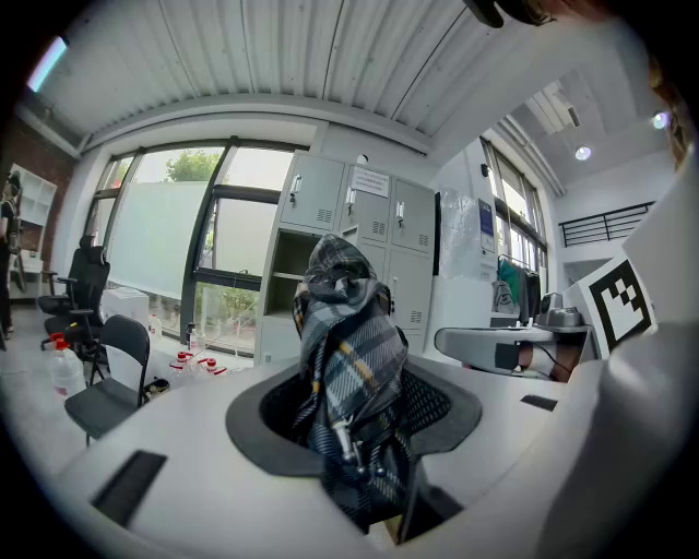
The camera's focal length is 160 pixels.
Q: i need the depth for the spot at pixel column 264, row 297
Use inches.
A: roughly 28.1in
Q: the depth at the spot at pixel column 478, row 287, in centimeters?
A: roughly 96.0cm
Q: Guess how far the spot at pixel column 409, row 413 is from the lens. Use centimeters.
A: roughly 7.4cm
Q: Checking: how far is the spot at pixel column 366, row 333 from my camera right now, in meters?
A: roughly 0.080m
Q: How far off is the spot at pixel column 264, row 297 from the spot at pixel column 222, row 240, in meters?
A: roughly 1.218m
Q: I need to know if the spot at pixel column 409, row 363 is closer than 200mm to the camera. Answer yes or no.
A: yes
